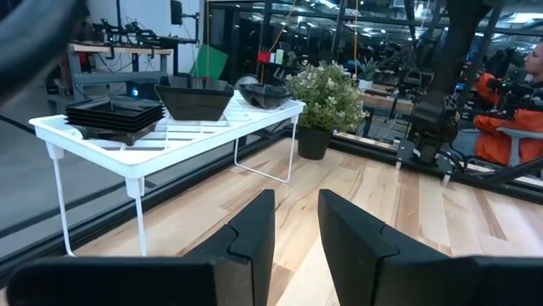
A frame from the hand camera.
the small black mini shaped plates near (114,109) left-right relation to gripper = left
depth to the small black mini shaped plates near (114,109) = 244mm
